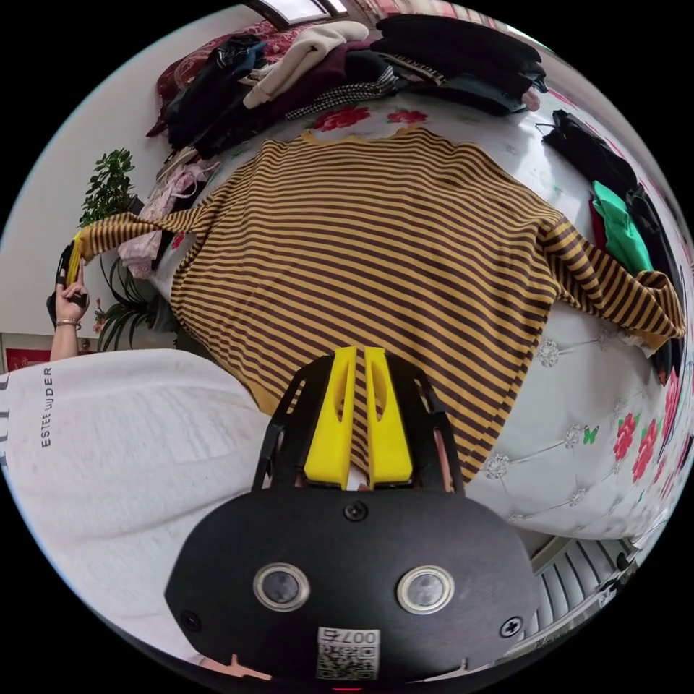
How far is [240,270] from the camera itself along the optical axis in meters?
0.252

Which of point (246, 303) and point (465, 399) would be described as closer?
point (465, 399)

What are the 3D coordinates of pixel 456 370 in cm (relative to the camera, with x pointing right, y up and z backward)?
(9.8, -1.5, -16.1)

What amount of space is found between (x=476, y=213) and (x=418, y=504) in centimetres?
24.8

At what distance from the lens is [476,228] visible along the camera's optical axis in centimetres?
15.6

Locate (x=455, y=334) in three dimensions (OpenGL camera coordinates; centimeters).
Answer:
(9.9, 1.7, -16.3)

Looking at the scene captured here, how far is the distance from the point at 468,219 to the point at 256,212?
28.5 centimetres

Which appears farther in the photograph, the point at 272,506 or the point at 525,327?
the point at 525,327

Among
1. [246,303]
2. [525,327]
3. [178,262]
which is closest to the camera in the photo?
[525,327]

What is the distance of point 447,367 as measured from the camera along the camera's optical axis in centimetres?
16.3

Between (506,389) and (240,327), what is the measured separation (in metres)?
0.302

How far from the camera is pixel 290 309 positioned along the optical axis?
0.716 ft

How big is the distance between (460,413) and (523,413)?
7.0 centimetres

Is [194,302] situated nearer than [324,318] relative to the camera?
No

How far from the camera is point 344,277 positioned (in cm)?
20.0

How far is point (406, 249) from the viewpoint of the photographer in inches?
7.04

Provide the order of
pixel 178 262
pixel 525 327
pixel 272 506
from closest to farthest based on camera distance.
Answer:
pixel 272 506 < pixel 525 327 < pixel 178 262

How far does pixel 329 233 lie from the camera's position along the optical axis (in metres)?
0.207

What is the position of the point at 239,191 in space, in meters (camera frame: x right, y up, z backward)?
(-0.192, 0.298, -0.272)

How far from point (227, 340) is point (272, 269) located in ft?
0.379

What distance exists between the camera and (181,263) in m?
0.304

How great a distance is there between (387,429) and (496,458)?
0.555 ft

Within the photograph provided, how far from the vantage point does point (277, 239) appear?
0.232 metres
